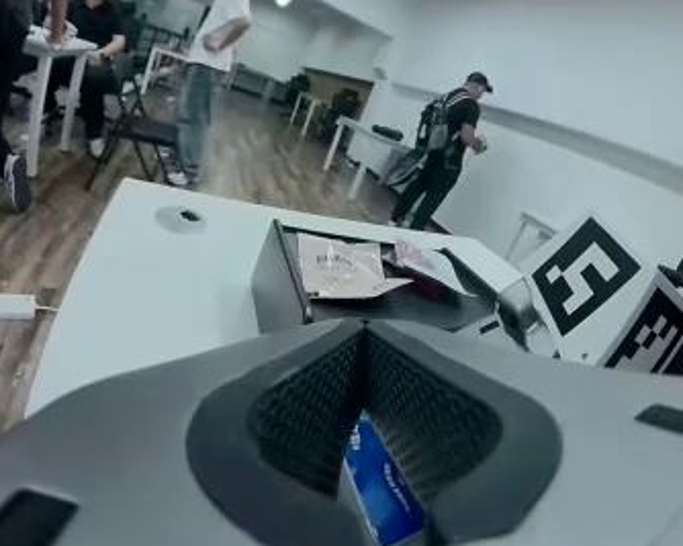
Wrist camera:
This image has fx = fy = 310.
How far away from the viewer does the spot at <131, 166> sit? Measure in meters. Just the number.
1.85

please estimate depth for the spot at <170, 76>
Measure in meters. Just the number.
4.46

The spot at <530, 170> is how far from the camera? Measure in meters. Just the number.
2.32

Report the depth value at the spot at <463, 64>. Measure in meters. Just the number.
2.74

